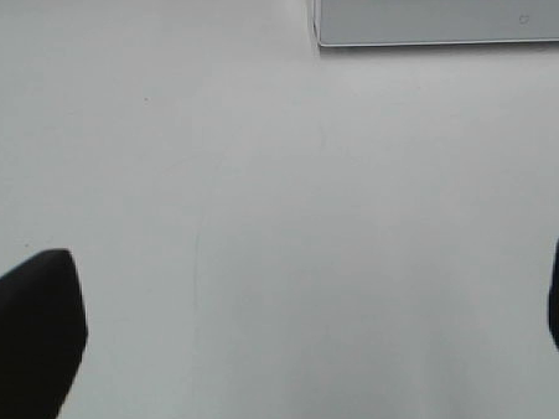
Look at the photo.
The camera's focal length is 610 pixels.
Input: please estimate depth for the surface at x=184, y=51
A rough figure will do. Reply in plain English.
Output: The depth of the surface at x=184, y=51 is 55 centimetres.
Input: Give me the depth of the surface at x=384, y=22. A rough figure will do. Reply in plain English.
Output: The scene depth at the surface at x=384, y=22 is 51 centimetres.
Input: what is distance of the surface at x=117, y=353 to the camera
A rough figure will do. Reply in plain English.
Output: In camera coordinates, the surface at x=117, y=353 has a depth of 39 centimetres.
